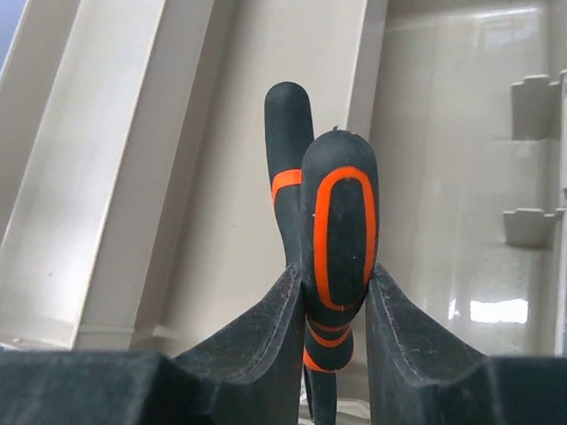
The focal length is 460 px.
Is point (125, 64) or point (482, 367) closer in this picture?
point (482, 367)

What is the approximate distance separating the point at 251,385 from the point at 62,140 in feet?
1.284

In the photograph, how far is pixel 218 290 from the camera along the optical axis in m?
0.366

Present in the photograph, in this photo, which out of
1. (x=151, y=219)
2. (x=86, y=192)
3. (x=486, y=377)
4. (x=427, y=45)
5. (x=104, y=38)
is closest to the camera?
(x=486, y=377)

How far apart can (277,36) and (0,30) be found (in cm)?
57.7

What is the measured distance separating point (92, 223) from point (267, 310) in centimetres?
28.7

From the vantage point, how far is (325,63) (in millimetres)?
379

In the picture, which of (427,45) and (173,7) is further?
(427,45)

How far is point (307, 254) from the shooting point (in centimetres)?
11.6

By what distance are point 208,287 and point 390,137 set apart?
23.8cm

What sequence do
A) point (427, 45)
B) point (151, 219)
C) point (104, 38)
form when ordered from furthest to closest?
point (427, 45) → point (104, 38) → point (151, 219)

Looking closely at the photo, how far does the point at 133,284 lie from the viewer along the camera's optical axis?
1.023 feet

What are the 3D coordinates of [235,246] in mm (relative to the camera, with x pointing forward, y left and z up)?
(369, 36, -27)

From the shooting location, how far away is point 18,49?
0.403 meters

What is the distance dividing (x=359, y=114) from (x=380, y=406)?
0.254 meters

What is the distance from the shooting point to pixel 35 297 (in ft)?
1.195

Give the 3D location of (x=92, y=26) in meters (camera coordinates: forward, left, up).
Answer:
(0.422, 0.165, 0.163)

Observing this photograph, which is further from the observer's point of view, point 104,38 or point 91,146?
point 104,38

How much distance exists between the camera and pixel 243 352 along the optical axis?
78mm

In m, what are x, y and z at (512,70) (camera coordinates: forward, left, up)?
(0.422, -0.224, 0.140)

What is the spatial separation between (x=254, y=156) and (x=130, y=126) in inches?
4.33

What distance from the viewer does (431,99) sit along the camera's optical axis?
45.5 centimetres

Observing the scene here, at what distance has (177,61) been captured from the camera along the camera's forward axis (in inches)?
13.44
